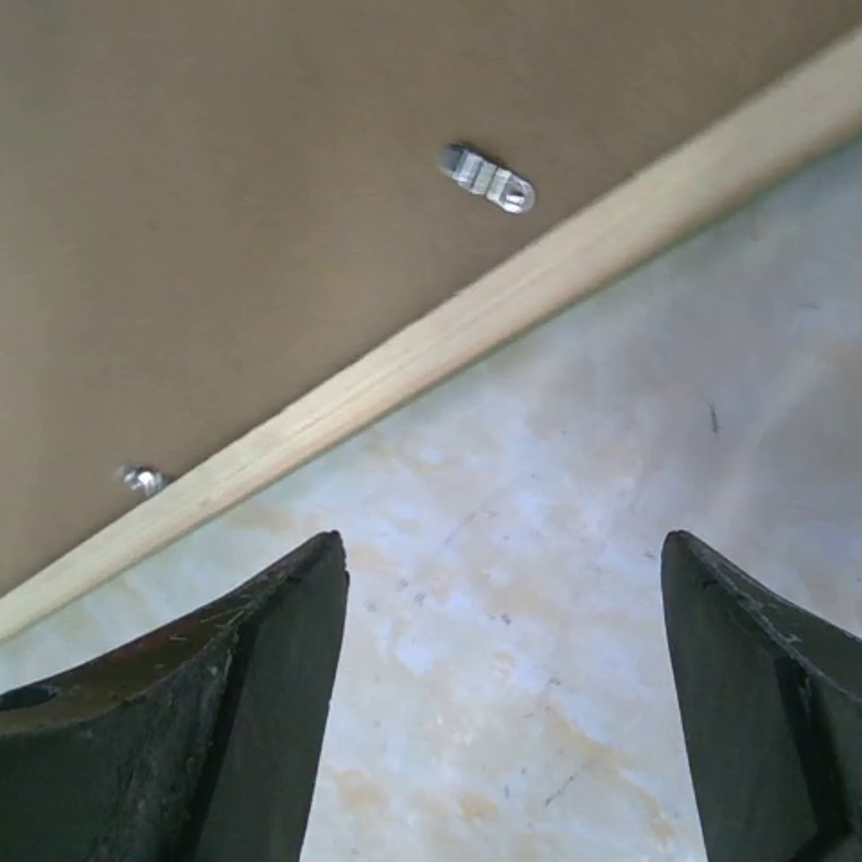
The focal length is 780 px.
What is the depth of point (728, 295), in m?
0.172
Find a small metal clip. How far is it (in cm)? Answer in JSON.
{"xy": [478, 175], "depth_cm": 17.5}
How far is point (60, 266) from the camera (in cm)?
24.4
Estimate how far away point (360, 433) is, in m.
0.226
